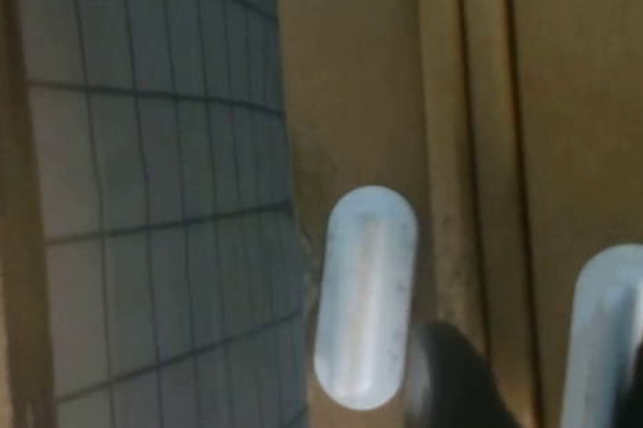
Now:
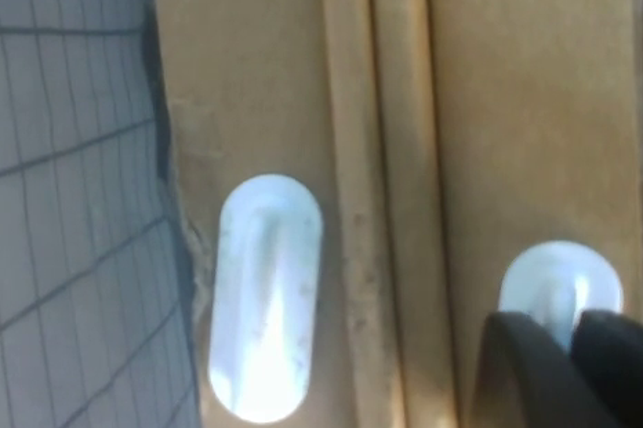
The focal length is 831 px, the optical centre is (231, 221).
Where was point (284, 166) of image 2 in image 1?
[384, 178]
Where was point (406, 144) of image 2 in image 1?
[494, 158]
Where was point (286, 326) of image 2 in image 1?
[382, 320]
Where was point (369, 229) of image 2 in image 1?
[458, 234]
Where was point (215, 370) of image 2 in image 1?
[320, 359]
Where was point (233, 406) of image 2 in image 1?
[333, 391]
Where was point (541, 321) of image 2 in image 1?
[616, 318]
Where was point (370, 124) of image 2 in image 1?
[461, 141]
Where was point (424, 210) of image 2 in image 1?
[510, 218]
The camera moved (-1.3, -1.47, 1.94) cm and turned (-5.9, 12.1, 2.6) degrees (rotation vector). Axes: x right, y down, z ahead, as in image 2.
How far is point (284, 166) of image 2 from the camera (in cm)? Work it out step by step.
Match in image 1: (384, 178)
Lens distortion: small
With the camera's turn undone = (384, 178) rotated by (5.9, -12.1, -2.6) degrees = (203, 90)
Parallax in x = 203 − 284 = -81 px
Pixels from centre = 203 − 231 = -28 px
Depth = (focal length × move right − pixels from centre × move ahead) ÷ parallax = (831 × (-1.3) − (-28) × 1.94) ÷ (-81) = (-1080.3 − (-54.32)) ÷ (-81) = -1025.98 ÷ (-81) = 12.7 cm
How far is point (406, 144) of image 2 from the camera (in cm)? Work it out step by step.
Match in image 1: (494, 158)
Lens distortion: small
With the camera's turn undone = (494, 158) rotated by (5.9, -12.1, -2.6) degrees = (308, 68)
Parallax in x = 308 − 406 = -98 px
Pixels from centre = 308 − 231 = 77 px
Depth = (focal length × move right − pixels from centre × move ahead) ÷ parallax = (831 × (-1.3) − 77 × 1.94) ÷ (-98) = (-1080.3 − 149.38) ÷ (-98) = -1229.68 ÷ (-98) = 12.5 cm
